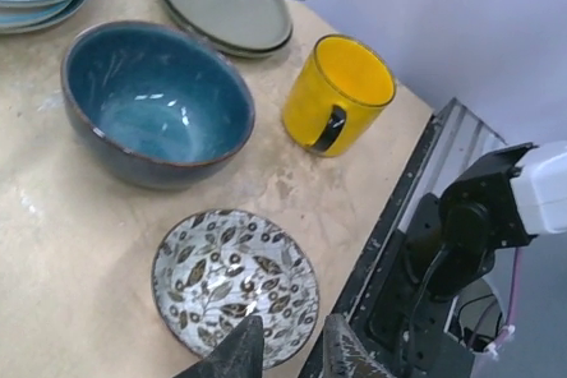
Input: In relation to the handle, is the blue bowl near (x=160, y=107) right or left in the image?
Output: left
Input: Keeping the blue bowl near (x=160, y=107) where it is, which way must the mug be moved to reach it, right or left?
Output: left
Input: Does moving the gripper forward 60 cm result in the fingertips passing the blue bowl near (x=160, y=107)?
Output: yes
